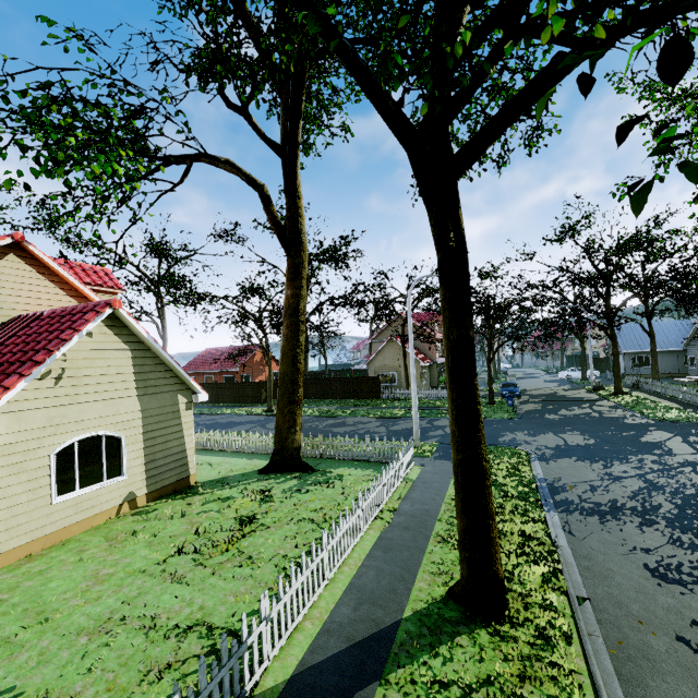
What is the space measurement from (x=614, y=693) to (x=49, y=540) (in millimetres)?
12152

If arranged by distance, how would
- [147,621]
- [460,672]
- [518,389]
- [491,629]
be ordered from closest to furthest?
1. [460,672]
2. [491,629]
3. [147,621]
4. [518,389]

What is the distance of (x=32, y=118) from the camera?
30.5ft

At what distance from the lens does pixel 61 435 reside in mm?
9414

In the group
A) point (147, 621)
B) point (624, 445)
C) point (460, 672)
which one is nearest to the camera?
point (460, 672)

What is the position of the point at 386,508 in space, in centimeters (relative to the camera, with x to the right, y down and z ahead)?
(113, 478, 1044)

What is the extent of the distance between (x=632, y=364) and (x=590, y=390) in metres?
11.9

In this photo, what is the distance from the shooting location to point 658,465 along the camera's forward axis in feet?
43.2

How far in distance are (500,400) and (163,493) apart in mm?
27216

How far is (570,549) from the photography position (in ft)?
26.7

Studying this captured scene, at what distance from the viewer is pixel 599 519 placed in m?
9.36

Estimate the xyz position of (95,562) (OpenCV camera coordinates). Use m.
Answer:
(-5.94, 4.99, 8.17)

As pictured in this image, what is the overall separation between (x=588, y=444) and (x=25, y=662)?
19.6m

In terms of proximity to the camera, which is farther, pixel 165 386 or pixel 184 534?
pixel 165 386

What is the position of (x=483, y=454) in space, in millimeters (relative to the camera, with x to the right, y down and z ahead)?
(2489, 1945, 6449)

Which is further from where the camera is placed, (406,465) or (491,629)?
(406,465)

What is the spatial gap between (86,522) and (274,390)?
29.4m

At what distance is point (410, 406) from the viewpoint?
3023 centimetres

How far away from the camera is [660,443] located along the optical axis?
625 inches

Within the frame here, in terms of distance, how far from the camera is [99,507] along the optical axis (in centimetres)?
1018

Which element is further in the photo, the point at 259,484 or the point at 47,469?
the point at 259,484

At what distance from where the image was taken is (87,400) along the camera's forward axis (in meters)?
10.1

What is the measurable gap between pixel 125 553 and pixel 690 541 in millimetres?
13383
